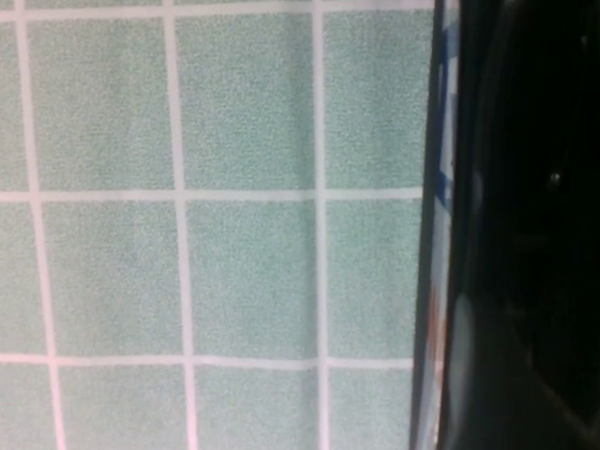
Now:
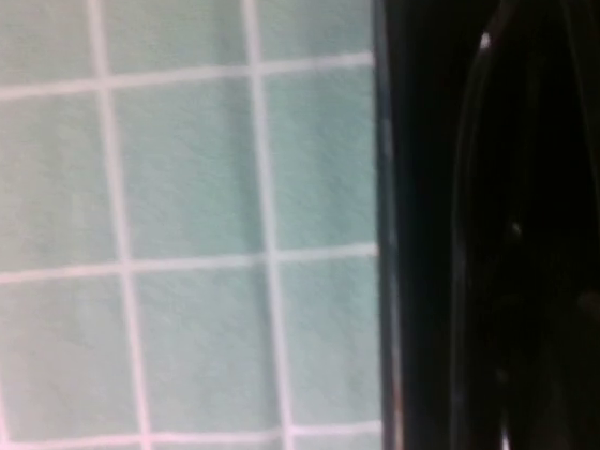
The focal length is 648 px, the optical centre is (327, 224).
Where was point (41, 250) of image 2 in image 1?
[99, 172]
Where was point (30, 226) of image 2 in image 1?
[89, 149]
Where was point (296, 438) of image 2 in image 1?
[331, 369]
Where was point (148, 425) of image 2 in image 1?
[191, 348]
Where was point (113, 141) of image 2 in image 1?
[174, 71]
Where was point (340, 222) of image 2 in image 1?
[390, 164]
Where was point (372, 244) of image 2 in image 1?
[417, 188]
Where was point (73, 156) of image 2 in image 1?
[135, 83]
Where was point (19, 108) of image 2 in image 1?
[85, 32]
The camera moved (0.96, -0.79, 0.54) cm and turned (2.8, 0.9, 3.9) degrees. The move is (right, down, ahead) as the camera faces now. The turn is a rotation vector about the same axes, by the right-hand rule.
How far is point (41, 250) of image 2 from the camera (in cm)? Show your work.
Same point in image 1: (99, 172)
Lens distortion: small
With the camera's turn undone = (99, 172) rotated by (-2.8, -0.9, -3.9) degrees = (86, 220)
Shift in x = 86 - 41 = 45 px
Pixels from centre = 86 - 327 = -241 px
Depth = (focal length · move right - pixels from centre · move ahead) / shift = (648 · 0.96 - (-241) · 0.54) / 45 = (622.08 - (-130.14)) / 45 = 752.22 / 45 = 16.7 cm
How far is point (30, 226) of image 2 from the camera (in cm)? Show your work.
Same point in image 1: (89, 149)
Lens distortion: small
With the camera's turn undone = (89, 149) rotated by (-2.8, -0.9, -3.9) degrees = (75, 197)
Shift in x = 75 - 30 = 45 px
Pixels from centre = 75 - 327 = -252 px
Depth = (focal length · move right - pixels from centre · move ahead) / shift = (648 · 0.96 - (-252) · 0.54) / 45 = (622.08 - (-136.08)) / 45 = 758.16 / 45 = 16.8 cm
